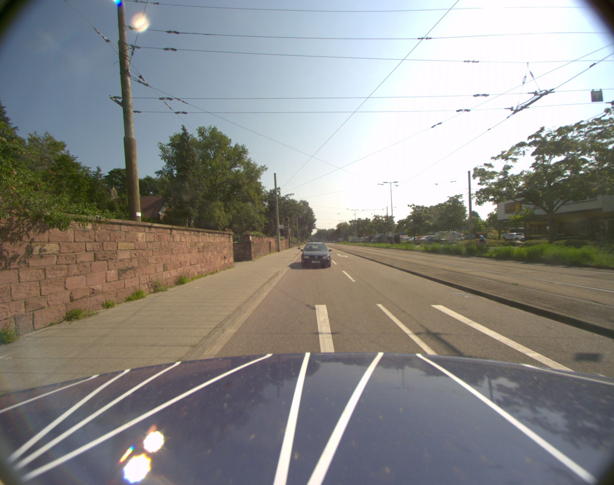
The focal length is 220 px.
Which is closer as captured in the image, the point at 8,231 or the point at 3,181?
the point at 3,181

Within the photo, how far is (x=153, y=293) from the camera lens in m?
6.03

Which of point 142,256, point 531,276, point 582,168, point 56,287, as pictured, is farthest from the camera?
point 582,168

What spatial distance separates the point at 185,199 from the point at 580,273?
2386 centimetres

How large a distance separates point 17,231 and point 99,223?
4.83ft

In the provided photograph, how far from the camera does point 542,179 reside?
2081 centimetres

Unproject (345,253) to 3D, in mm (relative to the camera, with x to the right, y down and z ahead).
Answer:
(4685, 1050, 27128)

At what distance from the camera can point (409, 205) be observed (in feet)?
163

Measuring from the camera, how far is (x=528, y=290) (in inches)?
247

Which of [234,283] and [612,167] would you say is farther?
[612,167]

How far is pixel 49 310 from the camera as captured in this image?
12.0 feet

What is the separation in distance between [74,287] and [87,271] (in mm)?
359

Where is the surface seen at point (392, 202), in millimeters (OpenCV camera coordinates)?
(12848, -6562, 33034)

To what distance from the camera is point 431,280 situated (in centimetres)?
846

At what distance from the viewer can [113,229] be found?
487 cm

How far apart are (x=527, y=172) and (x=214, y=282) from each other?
102 ft

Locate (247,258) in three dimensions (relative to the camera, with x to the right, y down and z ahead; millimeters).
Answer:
(-4712, 1065, 16689)

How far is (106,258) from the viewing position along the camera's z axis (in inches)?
185

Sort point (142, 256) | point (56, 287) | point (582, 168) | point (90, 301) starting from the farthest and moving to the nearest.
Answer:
point (582, 168)
point (142, 256)
point (90, 301)
point (56, 287)

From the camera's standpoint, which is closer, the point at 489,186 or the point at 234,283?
the point at 234,283

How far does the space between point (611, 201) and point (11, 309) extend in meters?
38.0

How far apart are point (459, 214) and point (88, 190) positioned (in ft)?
198

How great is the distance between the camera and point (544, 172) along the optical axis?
2033 cm
